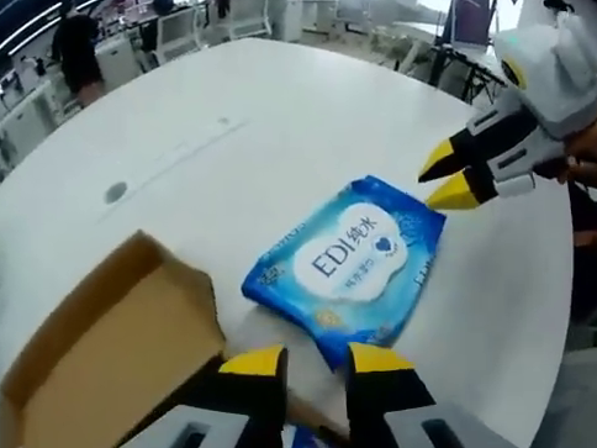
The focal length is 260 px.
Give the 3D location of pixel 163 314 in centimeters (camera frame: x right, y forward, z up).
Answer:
(-11.9, 19.6, -7.7)

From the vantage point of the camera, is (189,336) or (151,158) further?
(151,158)

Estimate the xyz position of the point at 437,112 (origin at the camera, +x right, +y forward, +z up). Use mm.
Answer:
(281, 447, 232)

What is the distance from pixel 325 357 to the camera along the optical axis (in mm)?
155

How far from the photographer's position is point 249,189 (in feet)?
1.00

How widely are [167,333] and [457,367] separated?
255 millimetres

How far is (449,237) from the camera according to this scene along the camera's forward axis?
0.26 metres

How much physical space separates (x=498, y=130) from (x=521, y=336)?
21.3 centimetres

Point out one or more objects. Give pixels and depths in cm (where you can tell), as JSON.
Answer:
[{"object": "white round table", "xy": [222, 98], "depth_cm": 46.8}, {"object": "brown cardboard shoe box", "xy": [110, 369]}, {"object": "round cable port", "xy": [115, 194]}]

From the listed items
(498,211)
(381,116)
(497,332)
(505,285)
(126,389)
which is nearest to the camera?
(126,389)

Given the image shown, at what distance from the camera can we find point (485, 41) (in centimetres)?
55.9

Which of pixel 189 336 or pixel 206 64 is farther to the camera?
pixel 206 64

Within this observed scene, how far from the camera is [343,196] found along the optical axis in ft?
0.82

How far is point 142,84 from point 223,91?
1.150 feet

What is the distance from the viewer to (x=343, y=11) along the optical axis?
3.24 meters

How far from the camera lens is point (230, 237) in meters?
0.27

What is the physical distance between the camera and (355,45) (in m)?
3.37

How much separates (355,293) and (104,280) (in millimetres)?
227
